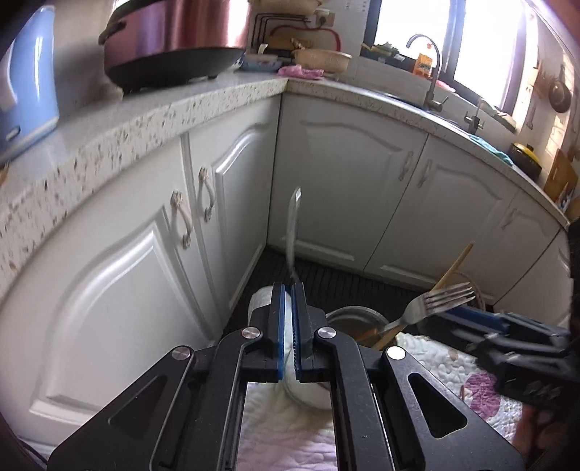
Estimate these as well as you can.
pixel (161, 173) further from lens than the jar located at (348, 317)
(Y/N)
Y
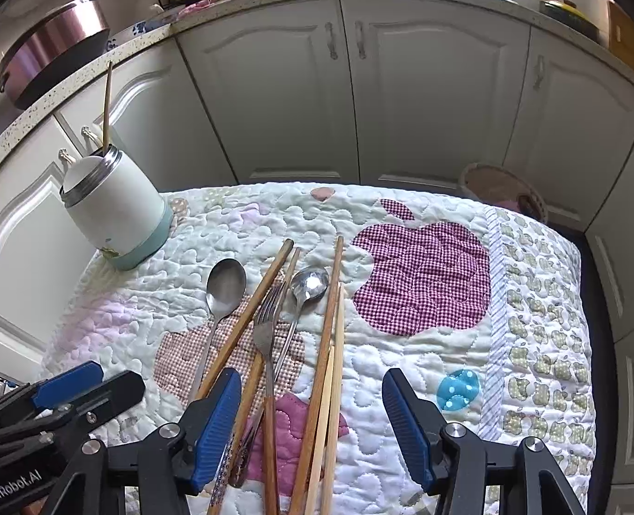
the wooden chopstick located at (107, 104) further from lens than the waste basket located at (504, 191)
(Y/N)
N
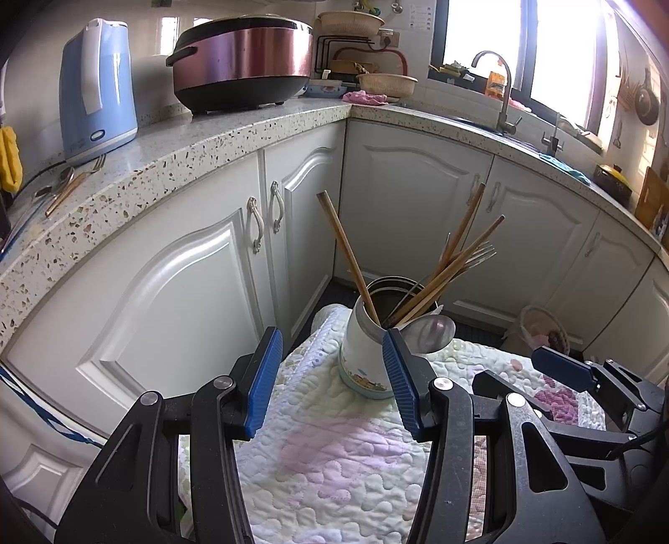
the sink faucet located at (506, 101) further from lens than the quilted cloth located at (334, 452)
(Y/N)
Y
